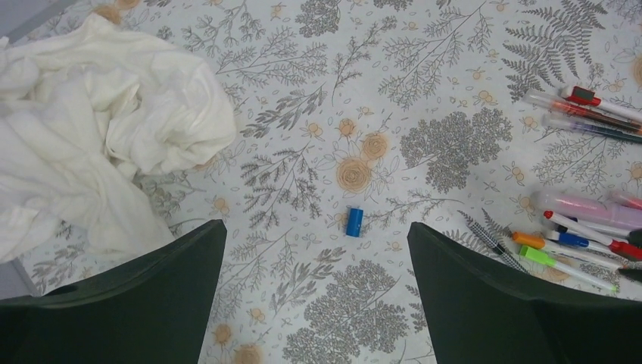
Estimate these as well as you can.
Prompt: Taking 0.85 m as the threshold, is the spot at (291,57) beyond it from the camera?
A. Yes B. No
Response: B

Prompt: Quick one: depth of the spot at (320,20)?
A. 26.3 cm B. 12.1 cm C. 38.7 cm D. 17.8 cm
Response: C

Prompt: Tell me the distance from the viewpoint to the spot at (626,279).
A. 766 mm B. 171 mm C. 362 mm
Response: C

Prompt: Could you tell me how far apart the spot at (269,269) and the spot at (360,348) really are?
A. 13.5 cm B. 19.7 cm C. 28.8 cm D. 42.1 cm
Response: A

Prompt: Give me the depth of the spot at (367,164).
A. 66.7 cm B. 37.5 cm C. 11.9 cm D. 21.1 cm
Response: B

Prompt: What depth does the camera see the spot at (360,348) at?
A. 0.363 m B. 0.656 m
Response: A

